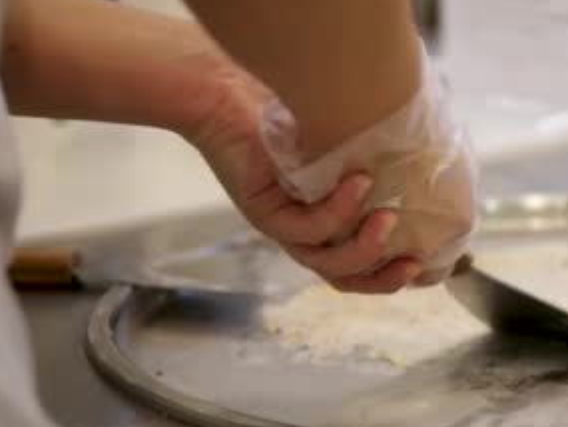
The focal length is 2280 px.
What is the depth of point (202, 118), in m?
1.054
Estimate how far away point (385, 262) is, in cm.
102.4
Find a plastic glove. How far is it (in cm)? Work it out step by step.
Pixel: (397, 172)
Opposite edges: (262, 112), (475, 212)
Apparent size = sqrt((475 - 262)^2 + (212 - 112)^2) = 235 px
True size ≈ 10.0 cm
Depth = focal length * true size / apparent size = 2280 * 10.0 / 235 = 97.0 cm
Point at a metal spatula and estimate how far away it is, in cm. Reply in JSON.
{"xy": [527, 312], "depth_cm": 112.5}
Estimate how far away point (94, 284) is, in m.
1.221
